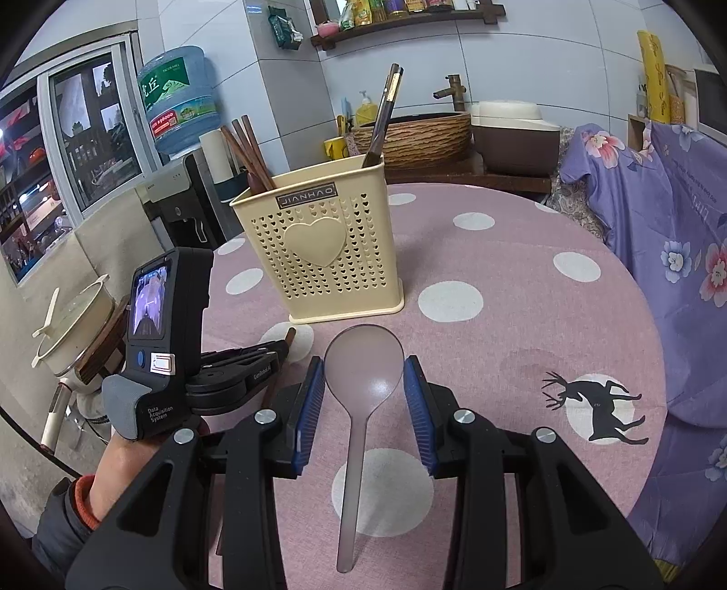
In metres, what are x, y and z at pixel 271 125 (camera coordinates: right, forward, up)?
(-0.310, 0.780, 0.564)

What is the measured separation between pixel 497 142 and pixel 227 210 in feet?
2.722

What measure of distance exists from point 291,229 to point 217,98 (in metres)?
0.969

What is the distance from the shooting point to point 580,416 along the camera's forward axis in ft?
0.508

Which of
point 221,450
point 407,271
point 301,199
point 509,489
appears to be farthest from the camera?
point 407,271

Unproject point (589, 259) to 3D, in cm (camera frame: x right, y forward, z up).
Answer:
(30.7, 28.9, 4.7)

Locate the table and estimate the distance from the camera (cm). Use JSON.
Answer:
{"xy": [523, 318], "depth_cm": 25.0}

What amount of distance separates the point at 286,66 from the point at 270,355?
1.054 metres

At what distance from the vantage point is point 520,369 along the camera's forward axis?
8.18 inches

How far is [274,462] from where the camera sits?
0.203 feet

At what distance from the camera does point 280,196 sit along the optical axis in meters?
0.220

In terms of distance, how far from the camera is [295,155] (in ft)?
2.911

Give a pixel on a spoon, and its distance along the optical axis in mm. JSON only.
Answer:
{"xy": [364, 363], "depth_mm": 126}

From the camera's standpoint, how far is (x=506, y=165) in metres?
0.563

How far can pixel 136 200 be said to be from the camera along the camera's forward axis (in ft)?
2.502

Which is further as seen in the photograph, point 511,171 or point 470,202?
point 511,171

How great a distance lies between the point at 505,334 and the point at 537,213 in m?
0.303

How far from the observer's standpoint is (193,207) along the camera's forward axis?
753 millimetres

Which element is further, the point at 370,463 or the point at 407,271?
the point at 407,271
